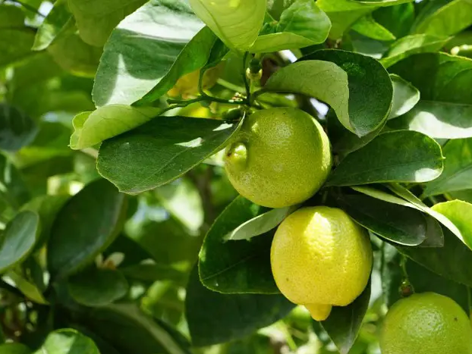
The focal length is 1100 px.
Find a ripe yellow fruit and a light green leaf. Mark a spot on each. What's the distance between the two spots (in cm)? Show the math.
Ripe yellow fruit: at (320, 258), depth ≈ 68.1 cm
Light green leaf: at (461, 96), depth ≈ 75.6 cm
Offset in the image plane ≈ 14.3 cm
Depth offset = 75.6 − 68.1 = 7.5 cm
Total distance = √(offset in the image plane² + depth offset²) = √(14.3² + 7.5²) = 16.1 cm
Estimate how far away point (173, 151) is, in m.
0.673
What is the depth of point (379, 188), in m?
0.721
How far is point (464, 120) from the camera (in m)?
0.747
